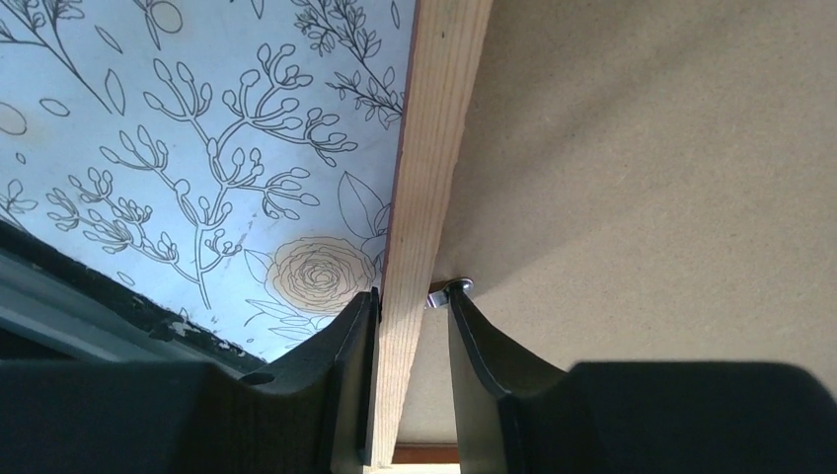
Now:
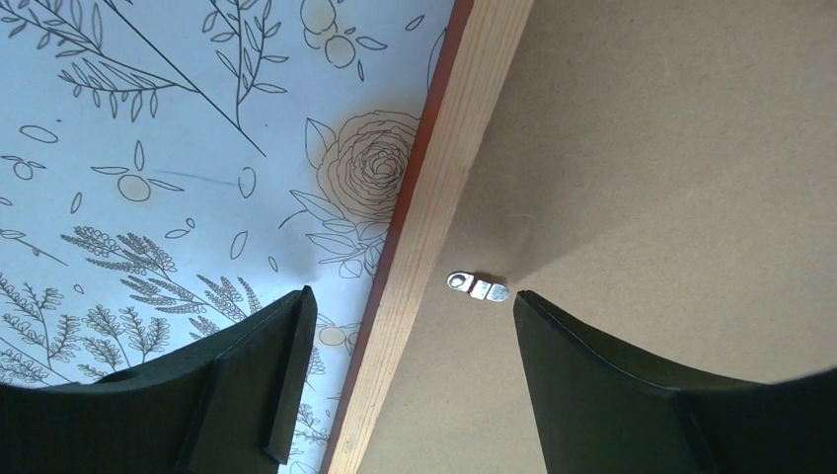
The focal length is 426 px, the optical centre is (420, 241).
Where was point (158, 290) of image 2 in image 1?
out of view
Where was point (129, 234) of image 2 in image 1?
out of view
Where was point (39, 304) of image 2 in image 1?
out of view
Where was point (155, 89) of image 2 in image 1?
out of view
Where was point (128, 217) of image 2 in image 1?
out of view
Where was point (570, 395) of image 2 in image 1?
on the gripper
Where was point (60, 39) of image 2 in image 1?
out of view
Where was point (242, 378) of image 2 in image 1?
on the gripper
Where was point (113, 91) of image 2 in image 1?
out of view
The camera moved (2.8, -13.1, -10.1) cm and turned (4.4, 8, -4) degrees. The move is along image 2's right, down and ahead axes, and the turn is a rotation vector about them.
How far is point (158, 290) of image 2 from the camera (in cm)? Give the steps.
Same point in image 1: out of view, so can't triangulate
Depth by eye ≈ 15.1 cm
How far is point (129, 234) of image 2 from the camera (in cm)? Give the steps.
Same point in image 1: out of view, so can't triangulate
Depth by eye ≈ 13.7 cm
